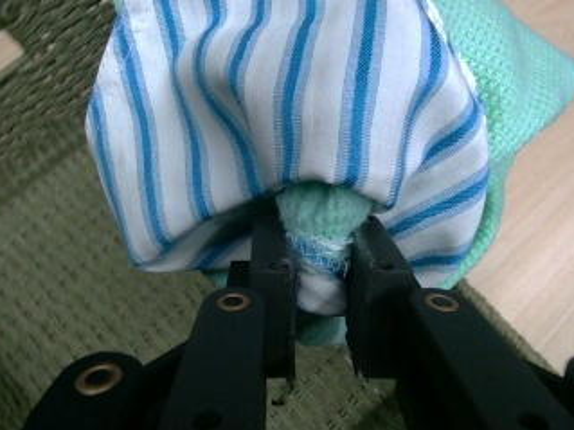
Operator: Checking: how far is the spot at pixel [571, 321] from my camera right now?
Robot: 28.6 cm
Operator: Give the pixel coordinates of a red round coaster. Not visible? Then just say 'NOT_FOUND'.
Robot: NOT_FOUND
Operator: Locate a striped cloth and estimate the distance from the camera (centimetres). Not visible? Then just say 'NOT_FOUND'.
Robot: [285, 117], 7.9 cm
